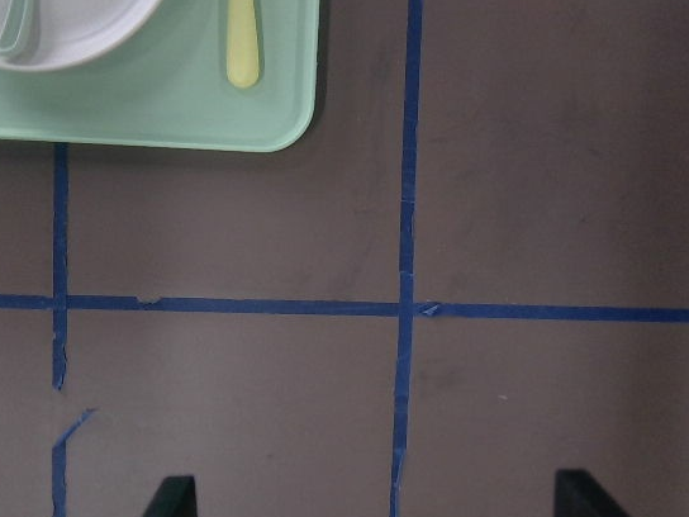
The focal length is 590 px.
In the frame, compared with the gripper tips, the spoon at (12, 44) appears higher.
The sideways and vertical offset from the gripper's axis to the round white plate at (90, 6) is 18 cm left and 21 cm up.
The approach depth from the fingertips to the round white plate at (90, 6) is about 26 cm.
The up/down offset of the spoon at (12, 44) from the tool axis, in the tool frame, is 19 cm up.
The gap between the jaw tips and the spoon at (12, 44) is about 40 cm.
